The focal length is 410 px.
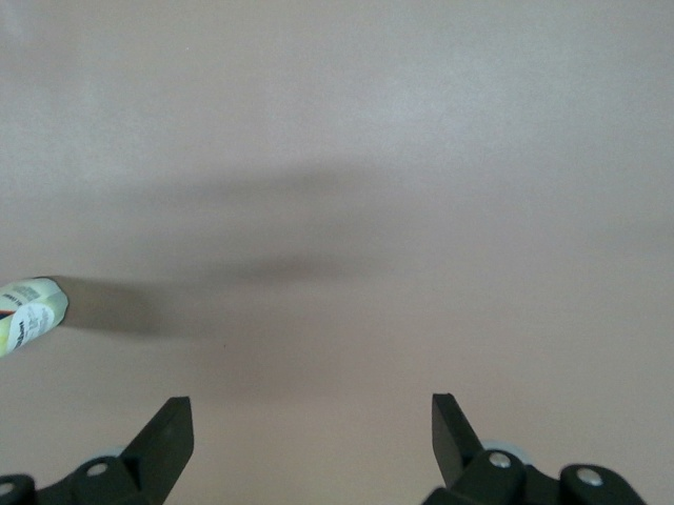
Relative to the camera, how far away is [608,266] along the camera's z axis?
0.484 meters

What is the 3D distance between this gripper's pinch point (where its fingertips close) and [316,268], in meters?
0.349

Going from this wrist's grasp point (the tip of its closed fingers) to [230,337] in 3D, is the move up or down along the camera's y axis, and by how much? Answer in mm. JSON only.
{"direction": "down", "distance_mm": 51}

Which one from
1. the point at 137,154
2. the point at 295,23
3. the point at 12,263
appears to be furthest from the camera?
the point at 12,263

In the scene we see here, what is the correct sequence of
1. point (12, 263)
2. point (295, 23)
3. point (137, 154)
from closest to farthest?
point (295, 23)
point (137, 154)
point (12, 263)

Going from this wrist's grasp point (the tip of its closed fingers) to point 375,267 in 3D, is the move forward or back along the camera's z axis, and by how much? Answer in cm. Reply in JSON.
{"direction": "forward", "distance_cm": 34.1}

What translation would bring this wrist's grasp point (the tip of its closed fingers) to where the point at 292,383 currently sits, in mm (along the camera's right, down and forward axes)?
(-54, 117, 393)

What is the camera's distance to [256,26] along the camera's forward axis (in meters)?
0.441

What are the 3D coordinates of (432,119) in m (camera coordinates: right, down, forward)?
(0.103, -0.151, 0.454)

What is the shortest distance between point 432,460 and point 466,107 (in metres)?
0.472

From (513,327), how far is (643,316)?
157 millimetres

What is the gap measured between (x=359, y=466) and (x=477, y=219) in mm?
388

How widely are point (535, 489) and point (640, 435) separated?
0.596 meters

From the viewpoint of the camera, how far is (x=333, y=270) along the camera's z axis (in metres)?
0.509

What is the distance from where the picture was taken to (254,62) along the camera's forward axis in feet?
1.480

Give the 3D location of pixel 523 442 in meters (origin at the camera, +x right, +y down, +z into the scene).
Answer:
(0.254, 0.260, 0.557)

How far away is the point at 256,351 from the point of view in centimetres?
54.7

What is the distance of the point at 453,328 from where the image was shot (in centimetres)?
51.9

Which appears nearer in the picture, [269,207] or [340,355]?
[269,207]

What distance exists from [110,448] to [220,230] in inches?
15.43

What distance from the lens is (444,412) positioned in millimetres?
133

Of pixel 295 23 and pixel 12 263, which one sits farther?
pixel 12 263

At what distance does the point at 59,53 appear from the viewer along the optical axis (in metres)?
0.462

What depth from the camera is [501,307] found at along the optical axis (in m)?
0.507

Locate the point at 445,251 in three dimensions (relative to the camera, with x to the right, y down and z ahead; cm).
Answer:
(12.9, -0.3, 49.3)

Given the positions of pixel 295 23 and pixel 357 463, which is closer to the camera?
pixel 295 23

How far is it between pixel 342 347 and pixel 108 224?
338 mm
